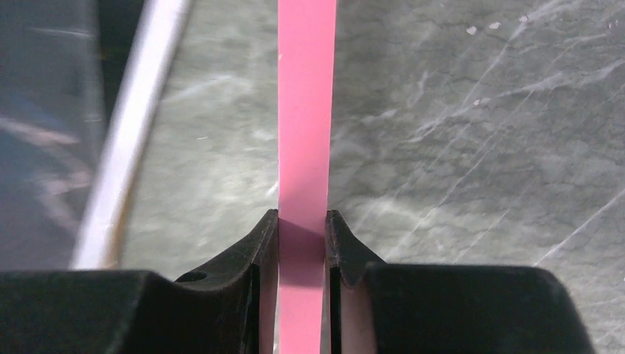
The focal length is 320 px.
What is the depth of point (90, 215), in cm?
20.0
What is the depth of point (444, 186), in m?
0.182
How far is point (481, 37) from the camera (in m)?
0.156
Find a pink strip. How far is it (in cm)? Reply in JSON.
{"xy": [306, 16], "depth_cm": 10.8}
